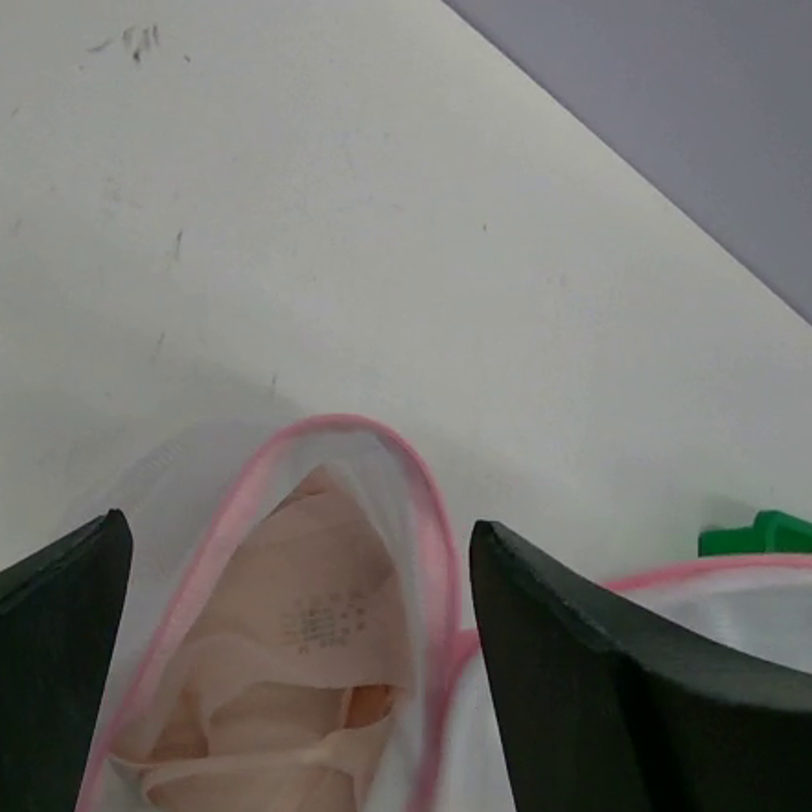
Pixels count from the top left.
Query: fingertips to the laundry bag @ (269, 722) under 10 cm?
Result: No
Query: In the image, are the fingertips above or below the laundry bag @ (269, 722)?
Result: Above
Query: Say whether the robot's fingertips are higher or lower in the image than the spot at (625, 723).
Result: Higher
